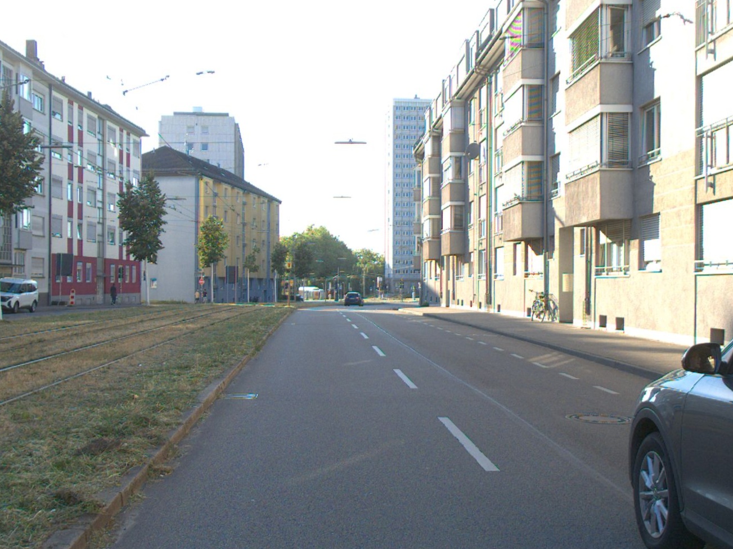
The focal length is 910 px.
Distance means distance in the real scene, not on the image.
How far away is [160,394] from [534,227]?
24917 mm

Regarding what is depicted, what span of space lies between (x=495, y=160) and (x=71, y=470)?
38268mm

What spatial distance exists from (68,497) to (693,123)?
1791cm

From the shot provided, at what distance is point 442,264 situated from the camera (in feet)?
205

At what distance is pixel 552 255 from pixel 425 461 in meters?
26.2

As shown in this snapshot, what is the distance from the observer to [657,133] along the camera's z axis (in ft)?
75.8

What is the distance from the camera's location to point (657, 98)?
2269cm

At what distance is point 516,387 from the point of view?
1339cm

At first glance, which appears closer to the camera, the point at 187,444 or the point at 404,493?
the point at 404,493

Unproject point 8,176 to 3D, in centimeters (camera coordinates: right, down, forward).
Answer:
(-1206, -317, 3048)

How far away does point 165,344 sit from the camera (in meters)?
21.7

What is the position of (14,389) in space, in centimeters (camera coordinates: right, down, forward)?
(-482, 150, 1235)

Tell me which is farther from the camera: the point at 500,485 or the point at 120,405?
the point at 120,405

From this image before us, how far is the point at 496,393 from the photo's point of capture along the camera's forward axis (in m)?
12.7

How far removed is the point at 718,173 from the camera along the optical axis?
19.2 meters

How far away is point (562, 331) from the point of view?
2612 centimetres

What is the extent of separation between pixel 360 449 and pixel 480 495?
2.00 meters

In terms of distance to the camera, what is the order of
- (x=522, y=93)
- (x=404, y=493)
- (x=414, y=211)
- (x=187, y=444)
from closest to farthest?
(x=404, y=493) → (x=187, y=444) → (x=522, y=93) → (x=414, y=211)

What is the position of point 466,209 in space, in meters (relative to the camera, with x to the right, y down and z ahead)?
(5.74, -3.55, 52.30)

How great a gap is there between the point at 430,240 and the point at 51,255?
27.4m

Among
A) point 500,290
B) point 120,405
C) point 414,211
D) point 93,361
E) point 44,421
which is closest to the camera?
point 44,421

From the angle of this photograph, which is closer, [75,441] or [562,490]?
[562,490]

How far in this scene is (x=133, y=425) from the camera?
27.0ft
